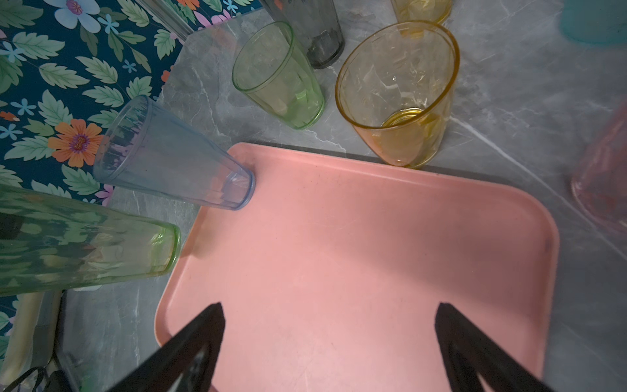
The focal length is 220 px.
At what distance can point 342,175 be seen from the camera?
247 millimetres

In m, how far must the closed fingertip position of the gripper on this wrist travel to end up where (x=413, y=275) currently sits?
0.119

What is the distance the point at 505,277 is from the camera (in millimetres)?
160

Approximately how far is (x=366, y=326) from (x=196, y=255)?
25.6 centimetres

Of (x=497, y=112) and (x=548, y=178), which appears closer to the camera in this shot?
(x=548, y=178)

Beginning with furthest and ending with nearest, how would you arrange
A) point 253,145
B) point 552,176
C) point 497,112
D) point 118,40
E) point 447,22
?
point 118,40, point 253,145, point 447,22, point 497,112, point 552,176

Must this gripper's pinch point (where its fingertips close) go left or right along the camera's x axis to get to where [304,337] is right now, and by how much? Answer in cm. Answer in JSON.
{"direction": "left", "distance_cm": 2.1}

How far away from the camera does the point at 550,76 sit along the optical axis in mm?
188

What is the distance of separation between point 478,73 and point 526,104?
0.171 feet

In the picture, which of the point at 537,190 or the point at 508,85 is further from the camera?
the point at 508,85

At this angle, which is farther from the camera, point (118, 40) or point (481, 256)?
point (118, 40)

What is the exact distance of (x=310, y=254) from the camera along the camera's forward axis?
23.4 cm

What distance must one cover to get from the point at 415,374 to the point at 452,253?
0.090 metres

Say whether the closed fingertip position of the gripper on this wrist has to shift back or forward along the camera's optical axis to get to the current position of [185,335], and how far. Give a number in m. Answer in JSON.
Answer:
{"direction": "back", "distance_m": 0.023}

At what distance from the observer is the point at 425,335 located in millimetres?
170

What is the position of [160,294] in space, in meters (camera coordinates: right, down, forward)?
(-0.251, 0.149, 0.330)

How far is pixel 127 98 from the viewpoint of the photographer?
0.583 meters

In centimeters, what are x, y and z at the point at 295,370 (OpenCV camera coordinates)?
(-3.0, 15.9, 20.6)

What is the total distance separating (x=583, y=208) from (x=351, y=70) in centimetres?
19.0

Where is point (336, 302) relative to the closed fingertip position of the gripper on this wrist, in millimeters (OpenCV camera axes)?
(10, 50, 113)

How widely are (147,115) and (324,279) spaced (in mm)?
206

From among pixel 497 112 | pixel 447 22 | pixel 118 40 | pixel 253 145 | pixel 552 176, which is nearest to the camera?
pixel 552 176

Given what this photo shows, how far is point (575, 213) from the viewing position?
6.08 inches

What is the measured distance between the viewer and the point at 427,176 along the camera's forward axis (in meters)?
0.198

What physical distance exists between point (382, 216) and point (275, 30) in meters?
0.221

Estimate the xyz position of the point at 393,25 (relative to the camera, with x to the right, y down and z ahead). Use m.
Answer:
(0.048, -0.112, 0.161)

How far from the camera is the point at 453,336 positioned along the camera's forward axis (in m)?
0.081
